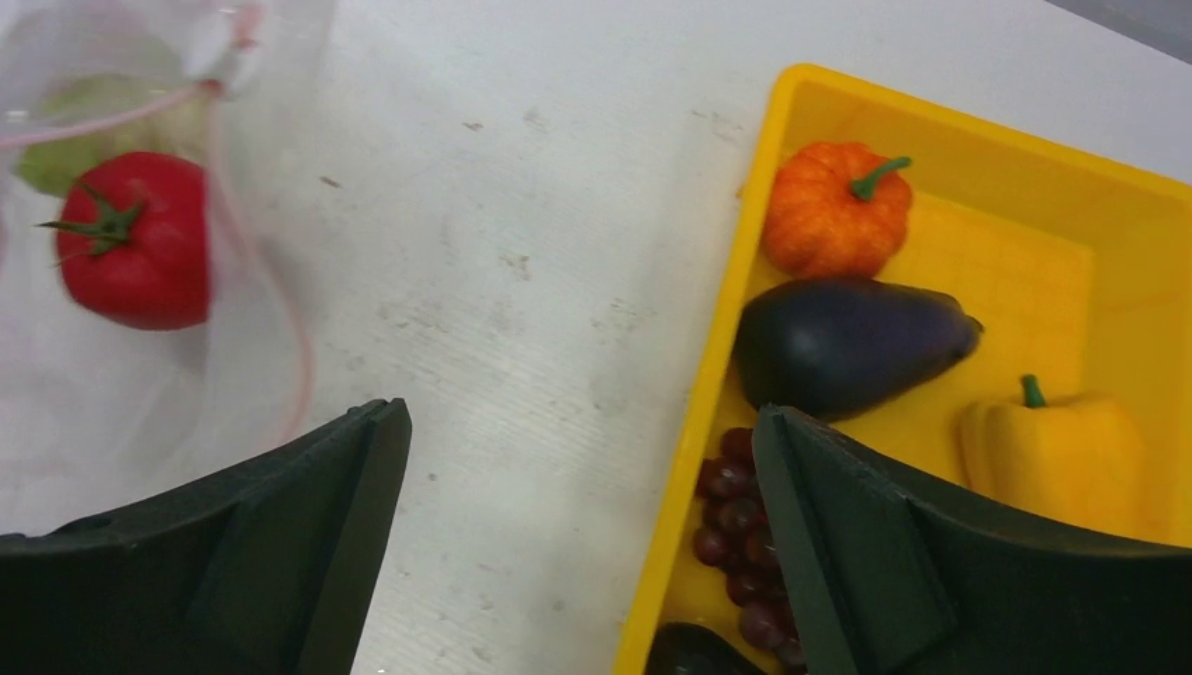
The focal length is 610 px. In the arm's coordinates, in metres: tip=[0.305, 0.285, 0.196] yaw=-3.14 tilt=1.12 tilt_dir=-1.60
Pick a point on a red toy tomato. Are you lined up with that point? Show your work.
Red toy tomato: pixel (130, 238)
Where the gripper would land, going straight down: (565, 456)
Gap right in the image ≈ -0.187 m
Gap up in the image ≈ 0.084 m
Image right, in the arm's axes = (cos(yaw), sin(yaw)) = (cos(-3.14), sin(-3.14)) = (-1.000, -0.002)
Image up, in the arm's axes = (-sin(yaw), cos(yaw)) = (0.002, -1.000)
Move = gap right * image right + gap up * image up = -0.187 * (-1.000, -0.002) + 0.084 * (0.002, -1.000) = (0.187, -0.084) m
Goal = tip + move = (0.305, 0.285) + (0.187, -0.084) = (0.492, 0.201) m
Distance to move = sqrt(0.187^2 + (-0.084)^2) = 0.205 m
Lined up (within 0.02 m)? 0.205 >= 0.02, so no
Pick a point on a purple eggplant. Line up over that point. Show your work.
Purple eggplant: pixel (846, 341)
Where the gripper would land, going straight down: (565, 456)
Gap right in the image ≈ 0.129 m
Gap up in the image ≈ 0.048 m
Image right, in the arm's axes = (cos(yaw), sin(yaw)) = (cos(-3.14), sin(-3.14)) = (-1.000, -0.002)
Image up, in the arm's axes = (-sin(yaw), cos(yaw)) = (0.002, -1.000)
Move = gap right * image right + gap up * image up = 0.129 * (-1.000, -0.002) + 0.048 * (0.002, -1.000) = (-0.129, -0.048) m
Goal = tip + move = (0.305, 0.285) + (-0.129, -0.048) = (0.176, 0.237) m
Distance to move = sqrt((-0.129)^2 + (-0.048)^2) = 0.138 m
Lined up before the move (within 0.02 m)? 0.138 >= 0.02, so no
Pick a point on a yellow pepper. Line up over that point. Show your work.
Yellow pepper: pixel (1053, 457)
Where the gripper would land, going straight down: (565, 456)
Gap right in the image ≈ 0.228 m
Gap up in the image ≈ -0.005 m
Image right, in the arm's axes = (cos(yaw), sin(yaw)) = (cos(-3.14), sin(-3.14)) = (-1.000, -0.002)
Image up, in the arm's axes = (-sin(yaw), cos(yaw)) = (0.002, -1.000)
Move = gap right * image right + gap up * image up = 0.228 * (-1.000, -0.002) + (-0.005) * (0.002, -1.000) = (-0.228, 0.005) m
Goal = tip + move = (0.305, 0.285) + (-0.228, 0.005) = (0.077, 0.290) m
Distance to move = sqrt((-0.228)^2 + 0.005^2) = 0.228 m
Lined up before the move (within 0.02 m)? 0.228 >= 0.02, so no
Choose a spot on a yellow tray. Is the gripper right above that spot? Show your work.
Yellow tray: pixel (1049, 228)
Where the gripper would land, going straight down: (565, 456)
Gap right in the image ≈ 0.301 m
Gap up in the image ≈ 0.140 m
Image right, in the arm's axes = (cos(yaw), sin(yaw)) = (cos(-3.14), sin(-3.14)) = (-1.000, -0.002)
Image up, in the arm's axes = (-sin(yaw), cos(yaw)) = (0.002, -1.000)
Move = gap right * image right + gap up * image up = 0.301 * (-1.000, -0.002) + 0.140 * (0.002, -1.000) = (-0.301, -0.141) m
Goal = tip + move = (0.305, 0.285) + (-0.301, -0.141) = (0.004, 0.144) m
Distance to move = sqrt((-0.301)^2 + (-0.141)^2) = 0.332 m
Lined up (within 0.02 m)? 0.332 >= 0.02, so no
